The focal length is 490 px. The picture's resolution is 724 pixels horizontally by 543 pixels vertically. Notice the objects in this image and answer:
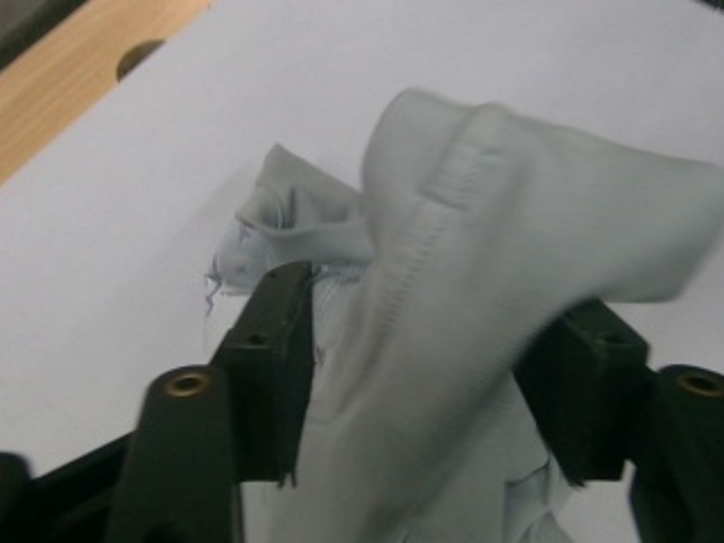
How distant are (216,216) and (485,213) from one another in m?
0.22

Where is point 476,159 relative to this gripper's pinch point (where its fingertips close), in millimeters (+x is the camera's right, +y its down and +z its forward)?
(11, -26, -25)

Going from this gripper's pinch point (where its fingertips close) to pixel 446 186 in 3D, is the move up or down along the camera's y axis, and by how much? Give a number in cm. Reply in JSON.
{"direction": "up", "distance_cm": 2.2}

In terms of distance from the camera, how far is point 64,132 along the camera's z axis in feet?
0.98

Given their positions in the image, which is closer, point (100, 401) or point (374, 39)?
point (100, 401)

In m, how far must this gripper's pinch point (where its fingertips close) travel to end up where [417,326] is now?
0.02

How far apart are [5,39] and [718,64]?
1390mm

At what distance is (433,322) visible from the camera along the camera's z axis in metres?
0.09

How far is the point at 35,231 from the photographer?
27.7 centimetres

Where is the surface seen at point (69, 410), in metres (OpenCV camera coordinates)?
(-0.148, 0.070, 0.244)

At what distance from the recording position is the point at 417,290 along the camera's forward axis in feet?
0.31

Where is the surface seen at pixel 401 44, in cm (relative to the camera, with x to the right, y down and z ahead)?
(2.5, -14.5, 31.2)

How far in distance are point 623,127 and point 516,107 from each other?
0.202 feet

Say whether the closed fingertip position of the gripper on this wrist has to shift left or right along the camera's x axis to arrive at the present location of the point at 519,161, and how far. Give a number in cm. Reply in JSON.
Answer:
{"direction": "right", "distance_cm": 1.8}

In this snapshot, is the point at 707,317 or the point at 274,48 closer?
the point at 707,317

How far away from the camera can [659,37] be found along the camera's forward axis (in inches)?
11.96

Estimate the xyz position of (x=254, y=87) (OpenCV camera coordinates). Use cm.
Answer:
(-6.7, -11.6, 30.5)

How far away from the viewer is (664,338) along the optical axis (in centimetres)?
24.3

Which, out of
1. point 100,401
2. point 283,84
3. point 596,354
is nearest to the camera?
point 596,354

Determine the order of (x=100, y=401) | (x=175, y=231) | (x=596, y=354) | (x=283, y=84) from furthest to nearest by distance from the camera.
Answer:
(x=283, y=84)
(x=175, y=231)
(x=100, y=401)
(x=596, y=354)

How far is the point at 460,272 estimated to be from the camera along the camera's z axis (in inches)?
3.54

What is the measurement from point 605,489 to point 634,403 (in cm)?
18.2

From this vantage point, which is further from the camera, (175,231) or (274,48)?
(274,48)

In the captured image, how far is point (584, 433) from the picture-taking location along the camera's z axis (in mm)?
73

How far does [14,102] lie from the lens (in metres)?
0.33

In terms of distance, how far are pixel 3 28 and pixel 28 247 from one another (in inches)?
47.61

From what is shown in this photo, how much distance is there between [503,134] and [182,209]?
232 mm
